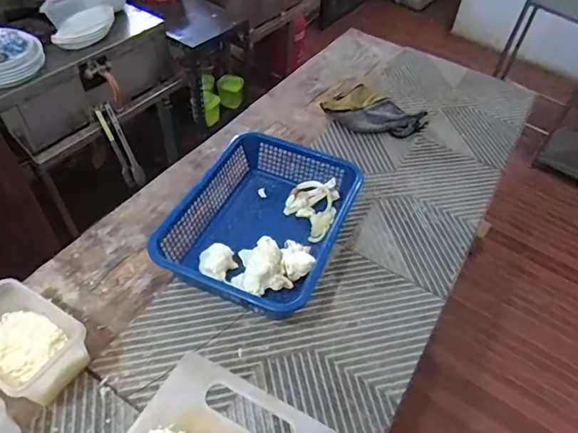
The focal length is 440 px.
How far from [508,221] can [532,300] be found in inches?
17.99

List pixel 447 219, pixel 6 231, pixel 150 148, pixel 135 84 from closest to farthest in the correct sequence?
pixel 447 219 → pixel 6 231 → pixel 135 84 → pixel 150 148

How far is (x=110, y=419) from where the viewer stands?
0.588m

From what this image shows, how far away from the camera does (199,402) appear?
23.56 inches

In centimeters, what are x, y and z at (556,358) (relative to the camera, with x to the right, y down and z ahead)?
(108.2, 57.4, 170.4)

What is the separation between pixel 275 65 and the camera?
2.160 m

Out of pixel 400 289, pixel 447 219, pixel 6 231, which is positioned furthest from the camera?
pixel 6 231

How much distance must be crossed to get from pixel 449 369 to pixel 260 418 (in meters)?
1.223

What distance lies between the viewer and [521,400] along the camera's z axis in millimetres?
1533

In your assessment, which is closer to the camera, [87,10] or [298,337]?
[298,337]

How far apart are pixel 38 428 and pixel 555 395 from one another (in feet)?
5.530

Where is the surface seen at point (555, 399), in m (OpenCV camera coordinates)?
(0.977, 0.672, 1.547)

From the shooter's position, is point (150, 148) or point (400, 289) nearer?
point (400, 289)

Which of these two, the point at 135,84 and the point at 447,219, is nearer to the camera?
the point at 447,219

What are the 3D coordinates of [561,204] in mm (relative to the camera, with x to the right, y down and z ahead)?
(1428, -65, 2205)

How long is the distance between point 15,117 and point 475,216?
3.924 feet

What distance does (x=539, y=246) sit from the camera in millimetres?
2080

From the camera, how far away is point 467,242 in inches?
32.37

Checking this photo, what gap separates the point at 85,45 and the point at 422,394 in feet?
5.288

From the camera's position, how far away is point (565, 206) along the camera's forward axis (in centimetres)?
220.7

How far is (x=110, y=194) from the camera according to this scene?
1.503m

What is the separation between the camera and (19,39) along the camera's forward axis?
1199mm

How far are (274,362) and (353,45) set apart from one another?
96.7 centimetres
